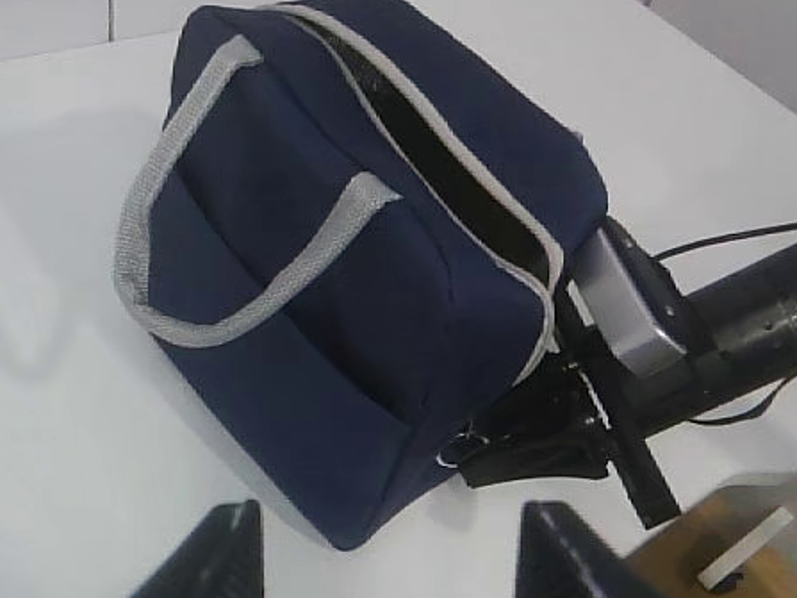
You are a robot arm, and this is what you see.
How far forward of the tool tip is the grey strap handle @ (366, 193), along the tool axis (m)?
0.258 metres
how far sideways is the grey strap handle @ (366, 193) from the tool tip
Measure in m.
0.008 metres to the left
